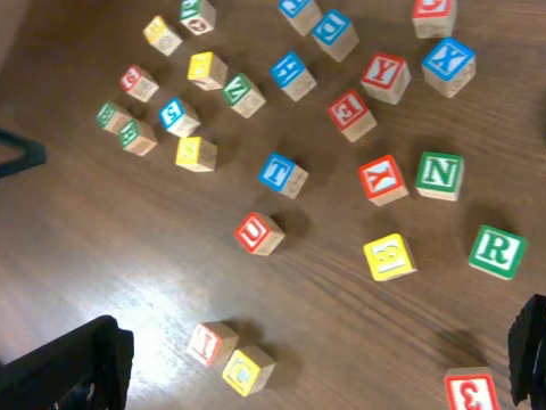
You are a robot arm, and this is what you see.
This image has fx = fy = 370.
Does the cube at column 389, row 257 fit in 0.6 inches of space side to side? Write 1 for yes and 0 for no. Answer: 0
